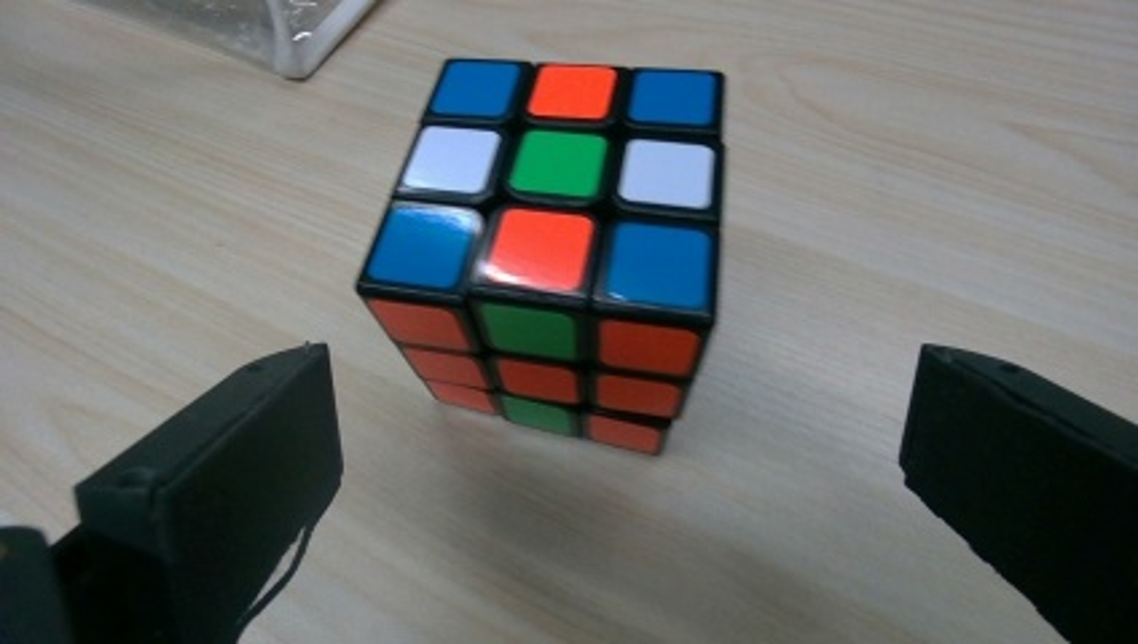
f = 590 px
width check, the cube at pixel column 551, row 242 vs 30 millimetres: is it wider Yep.
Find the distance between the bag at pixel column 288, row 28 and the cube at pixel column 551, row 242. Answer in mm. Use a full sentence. The cube at pixel column 551, row 242 lies at a distance from the bag at pixel column 288, row 28 of about 188 millimetres.
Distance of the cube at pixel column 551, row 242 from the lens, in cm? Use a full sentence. Looking through the camera, the cube at pixel column 551, row 242 is about 9.2 centimetres away.
